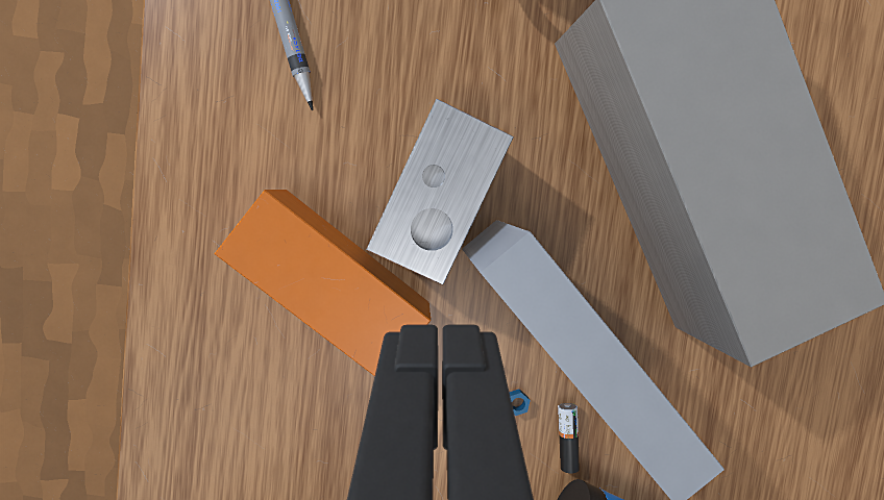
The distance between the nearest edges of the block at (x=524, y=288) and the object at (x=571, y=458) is 0.9 cm.
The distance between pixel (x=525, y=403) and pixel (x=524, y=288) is 15.7 cm.
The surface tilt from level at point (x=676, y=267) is 90°.
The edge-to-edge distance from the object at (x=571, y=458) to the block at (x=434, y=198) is 13.8 cm.
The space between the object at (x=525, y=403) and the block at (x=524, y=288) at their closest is 3.4 cm.
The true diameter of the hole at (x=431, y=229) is 2.6 cm.
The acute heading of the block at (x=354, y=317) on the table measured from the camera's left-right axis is 39°.
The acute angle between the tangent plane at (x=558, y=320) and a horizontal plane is 0°.
